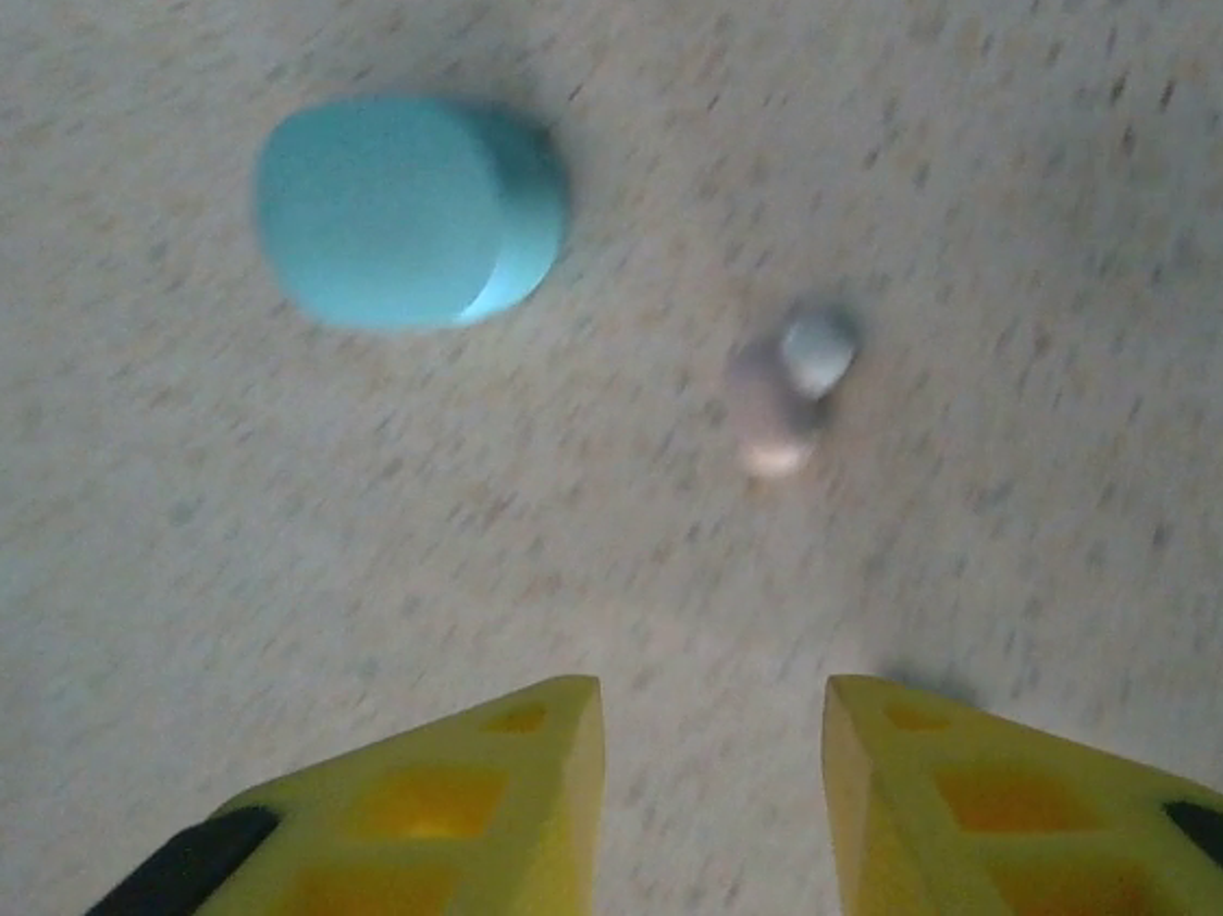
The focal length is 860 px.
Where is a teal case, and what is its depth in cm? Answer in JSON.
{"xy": [410, 212], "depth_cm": 14.5}
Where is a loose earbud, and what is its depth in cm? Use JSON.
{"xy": [777, 397], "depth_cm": 15.3}
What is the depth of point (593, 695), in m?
0.085
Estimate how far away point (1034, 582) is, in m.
0.142
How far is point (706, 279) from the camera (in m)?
0.154
